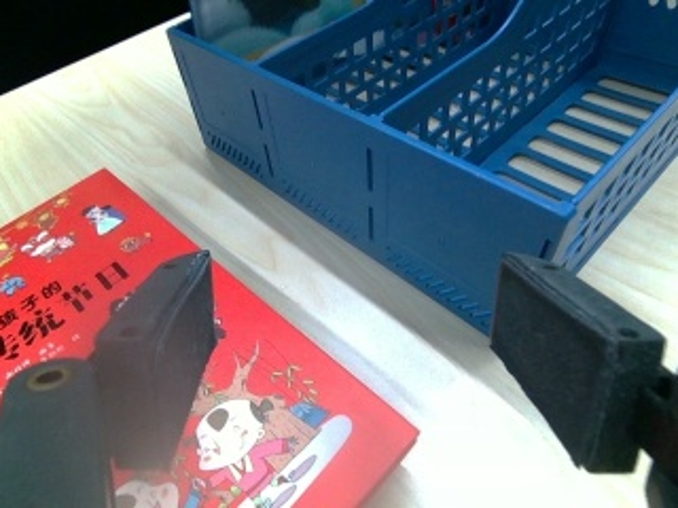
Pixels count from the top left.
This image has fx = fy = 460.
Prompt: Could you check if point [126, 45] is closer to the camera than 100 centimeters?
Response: Yes

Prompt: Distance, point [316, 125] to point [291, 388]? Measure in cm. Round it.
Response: 12 centimeters

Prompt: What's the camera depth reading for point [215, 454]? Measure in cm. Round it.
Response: 16 centimeters

